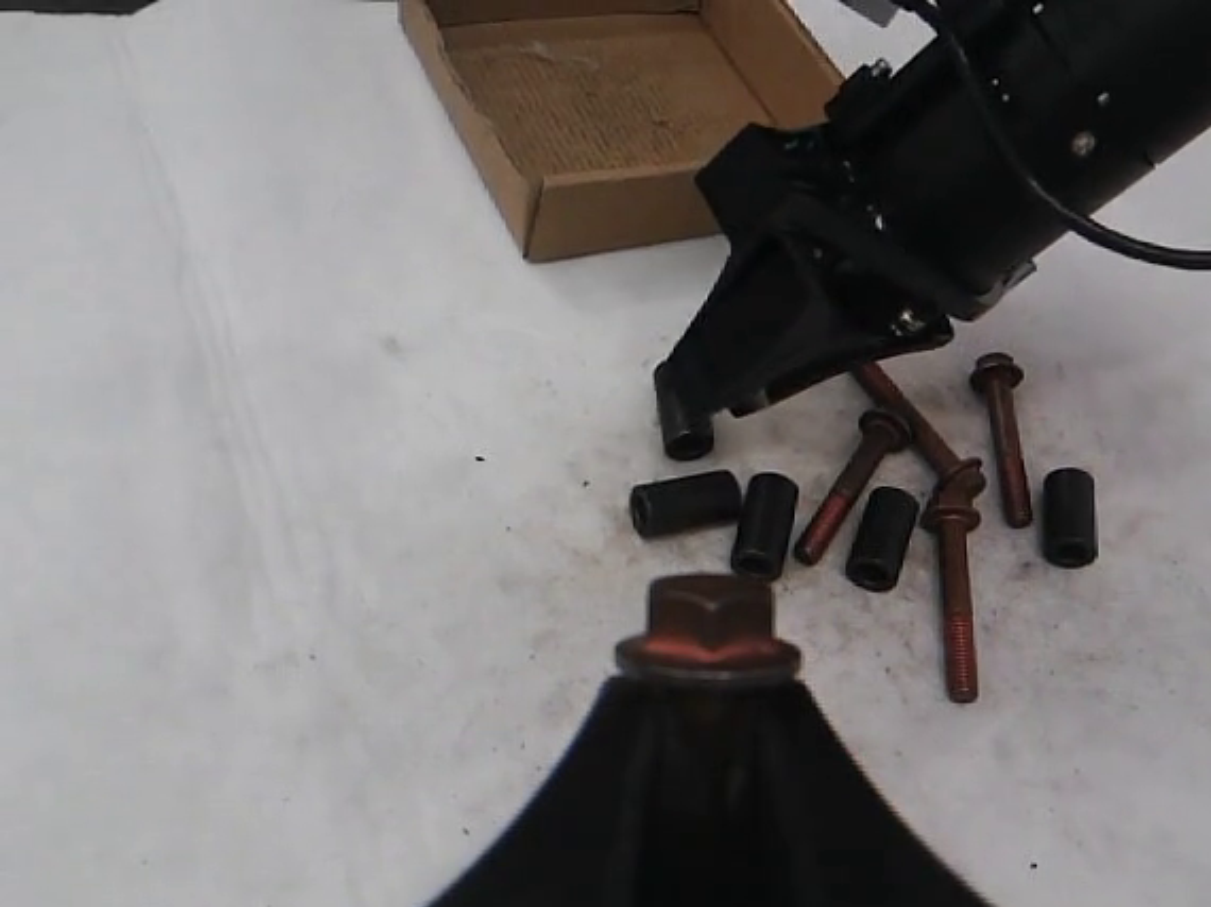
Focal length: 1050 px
**Suppose the bench cover at pixel (279, 534) and a cup placed at the exact middle of the image trade positions. Which way does the cup travel, left or right?**
left

**Which side, left or right, should the arm veer to deliberately nudge the bench cover at pixel (279, 534)?**
left

**Which side of centre would the bolts at pixel (957, 572) appear on in a copy of this photo wrongly mirrored left-to-right once, left or right?**
left

